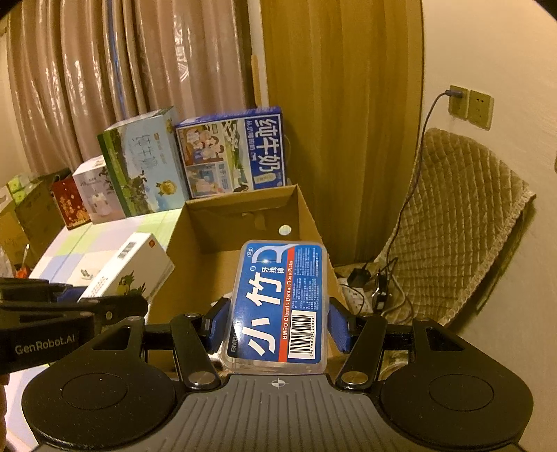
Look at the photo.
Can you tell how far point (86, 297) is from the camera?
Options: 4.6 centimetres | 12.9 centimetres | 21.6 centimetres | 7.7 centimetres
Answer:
12.9 centimetres
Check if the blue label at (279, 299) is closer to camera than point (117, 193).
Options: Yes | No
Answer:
Yes
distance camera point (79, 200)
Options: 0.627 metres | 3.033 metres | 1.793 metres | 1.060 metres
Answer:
0.627 metres
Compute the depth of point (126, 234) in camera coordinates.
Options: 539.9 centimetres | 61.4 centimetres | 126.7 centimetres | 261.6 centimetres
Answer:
61.4 centimetres
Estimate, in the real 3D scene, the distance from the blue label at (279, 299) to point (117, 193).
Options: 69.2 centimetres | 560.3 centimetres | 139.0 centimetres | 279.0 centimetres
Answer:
69.2 centimetres
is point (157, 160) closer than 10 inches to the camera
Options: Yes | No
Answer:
No
